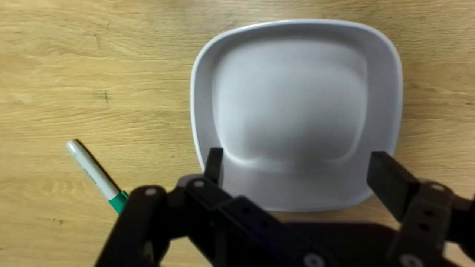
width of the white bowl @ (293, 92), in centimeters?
17.6 cm
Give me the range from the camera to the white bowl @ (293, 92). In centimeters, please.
28.9 cm
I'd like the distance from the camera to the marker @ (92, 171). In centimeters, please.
33.7 cm
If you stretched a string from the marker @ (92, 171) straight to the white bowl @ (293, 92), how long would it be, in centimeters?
26.0 cm
